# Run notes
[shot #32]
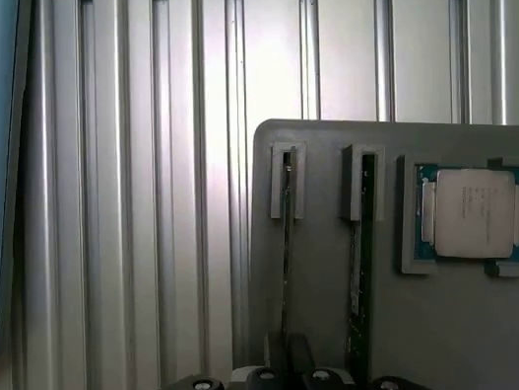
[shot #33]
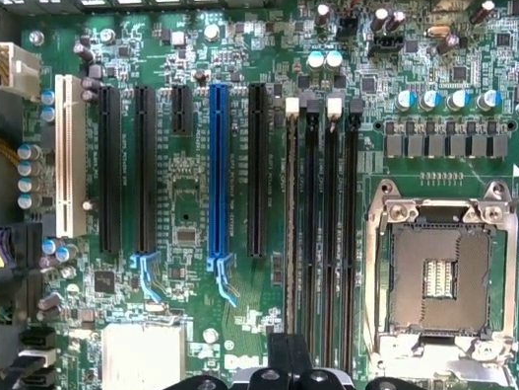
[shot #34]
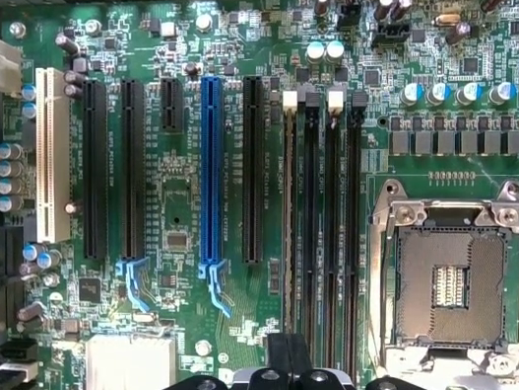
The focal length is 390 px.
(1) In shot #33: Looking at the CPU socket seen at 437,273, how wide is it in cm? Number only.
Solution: 7.7
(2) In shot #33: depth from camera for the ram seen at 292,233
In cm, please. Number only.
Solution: 20.7
